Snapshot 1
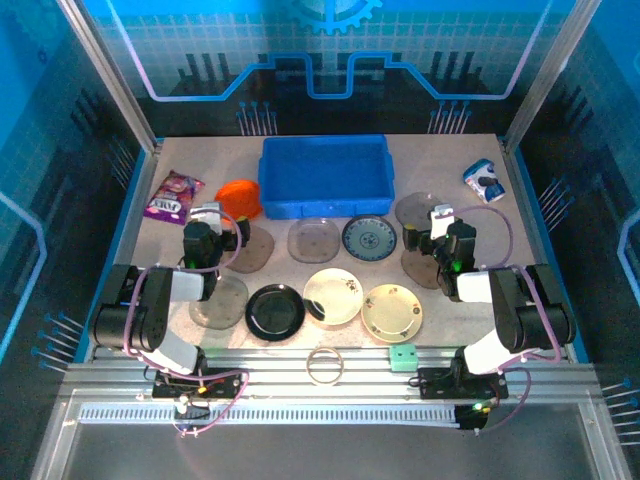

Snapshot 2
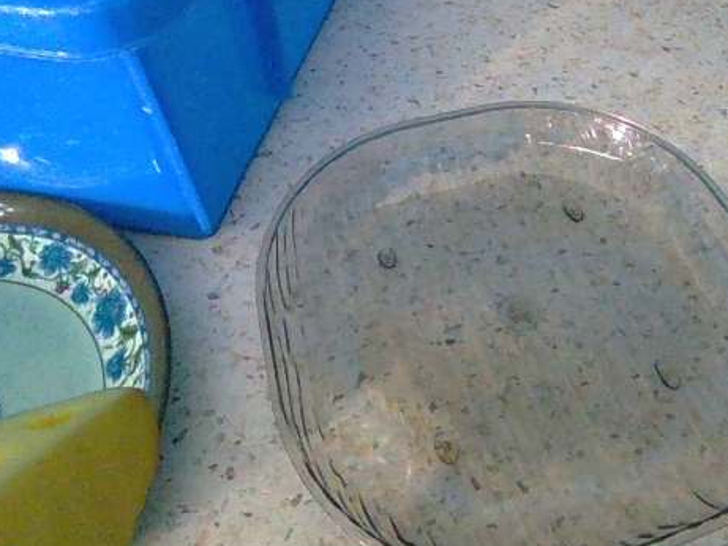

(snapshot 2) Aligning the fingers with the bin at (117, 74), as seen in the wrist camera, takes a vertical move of 3 cm up.
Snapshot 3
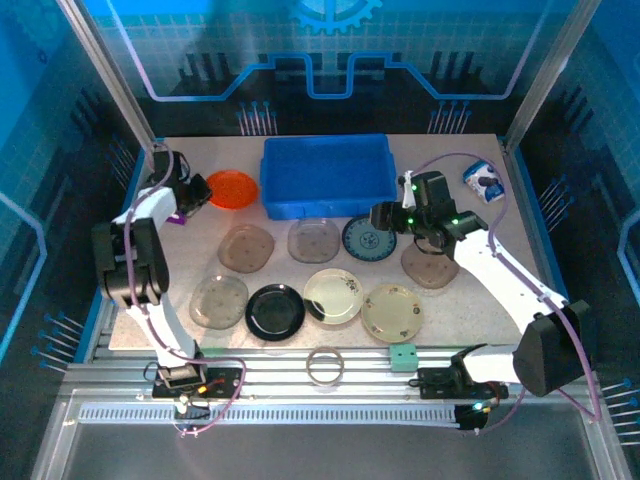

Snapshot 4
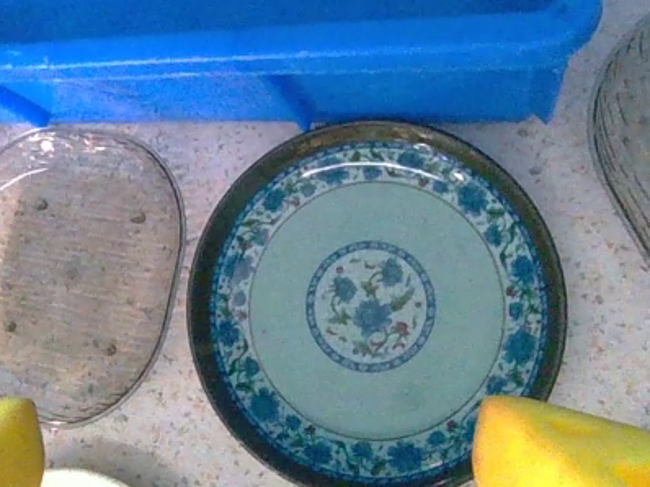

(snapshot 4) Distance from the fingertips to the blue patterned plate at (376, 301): 18 cm.
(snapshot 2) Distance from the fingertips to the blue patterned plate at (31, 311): 15 cm.
